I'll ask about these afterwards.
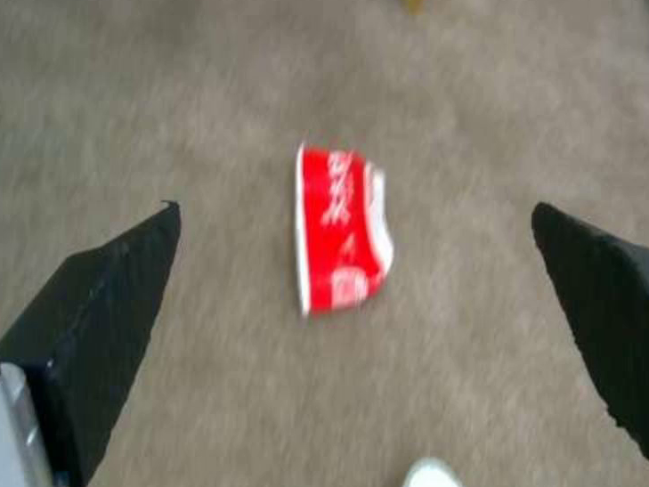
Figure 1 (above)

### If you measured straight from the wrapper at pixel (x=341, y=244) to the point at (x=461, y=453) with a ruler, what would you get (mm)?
220 mm

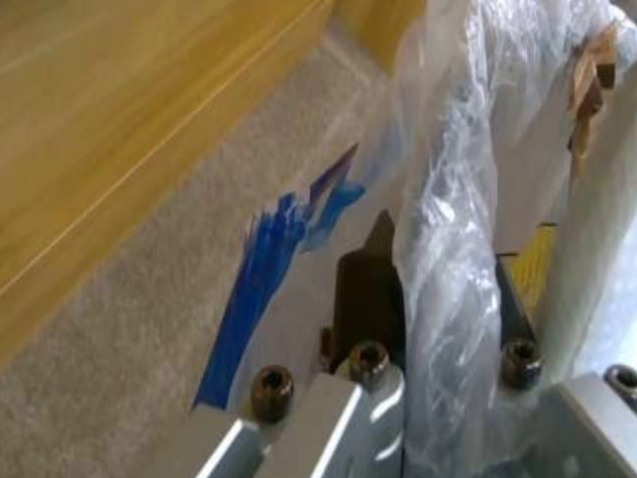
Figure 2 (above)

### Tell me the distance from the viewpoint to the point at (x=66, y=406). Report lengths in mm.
440 mm

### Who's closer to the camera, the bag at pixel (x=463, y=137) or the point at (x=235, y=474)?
the point at (x=235, y=474)

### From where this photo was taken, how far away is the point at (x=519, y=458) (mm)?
91 mm

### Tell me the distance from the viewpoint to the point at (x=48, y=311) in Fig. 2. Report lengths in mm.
454 mm

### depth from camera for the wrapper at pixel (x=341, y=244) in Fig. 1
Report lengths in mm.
504 mm

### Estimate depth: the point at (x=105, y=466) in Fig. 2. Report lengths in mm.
431 mm

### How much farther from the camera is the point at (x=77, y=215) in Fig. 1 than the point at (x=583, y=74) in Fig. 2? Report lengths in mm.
349 mm

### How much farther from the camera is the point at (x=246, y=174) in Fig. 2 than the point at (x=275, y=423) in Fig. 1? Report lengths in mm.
174 mm

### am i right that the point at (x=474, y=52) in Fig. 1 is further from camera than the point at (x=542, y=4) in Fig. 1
no

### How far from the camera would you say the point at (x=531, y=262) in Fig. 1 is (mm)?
631 mm

